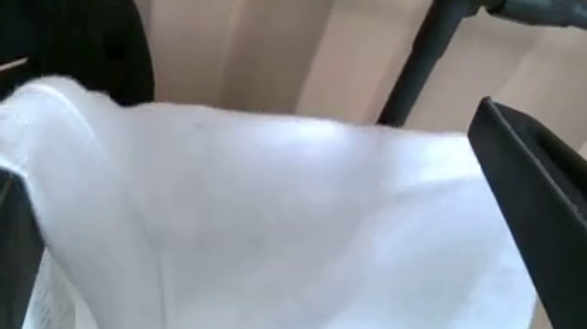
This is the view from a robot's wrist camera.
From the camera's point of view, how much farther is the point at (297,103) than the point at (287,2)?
10.4 cm
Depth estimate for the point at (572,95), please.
74.9 cm
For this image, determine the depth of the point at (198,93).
78.5 cm
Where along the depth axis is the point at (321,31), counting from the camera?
70.6 cm
